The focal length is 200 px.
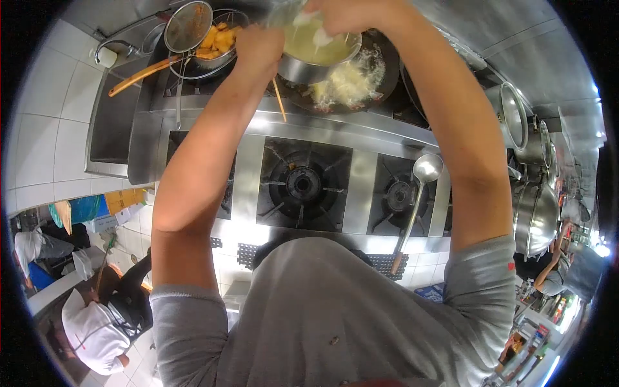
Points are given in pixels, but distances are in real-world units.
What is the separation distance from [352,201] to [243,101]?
1.800 feet

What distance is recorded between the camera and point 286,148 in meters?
0.65

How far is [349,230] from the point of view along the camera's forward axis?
27.64 inches

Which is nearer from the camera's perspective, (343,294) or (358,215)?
(343,294)

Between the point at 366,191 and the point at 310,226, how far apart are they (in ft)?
0.78

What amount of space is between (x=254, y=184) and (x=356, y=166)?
363mm

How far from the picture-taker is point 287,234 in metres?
0.70

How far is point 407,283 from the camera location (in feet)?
5.55

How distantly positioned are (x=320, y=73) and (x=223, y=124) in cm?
26.6

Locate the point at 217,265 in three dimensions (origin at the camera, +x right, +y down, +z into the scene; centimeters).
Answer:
(-80.0, 64.4, 149.4)

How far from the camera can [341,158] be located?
67.5 centimetres

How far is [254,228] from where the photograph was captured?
1497mm

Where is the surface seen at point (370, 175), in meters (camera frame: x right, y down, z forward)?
(0.218, -0.057, 0.693)

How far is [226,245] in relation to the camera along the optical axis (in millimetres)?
1473

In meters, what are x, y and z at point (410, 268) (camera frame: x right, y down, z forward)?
(0.995, 0.767, 1.663)

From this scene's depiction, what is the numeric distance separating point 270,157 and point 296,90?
25.7cm

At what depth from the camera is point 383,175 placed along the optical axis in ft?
2.30

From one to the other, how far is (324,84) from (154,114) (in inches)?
25.70

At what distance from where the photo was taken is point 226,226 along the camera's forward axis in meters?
1.43
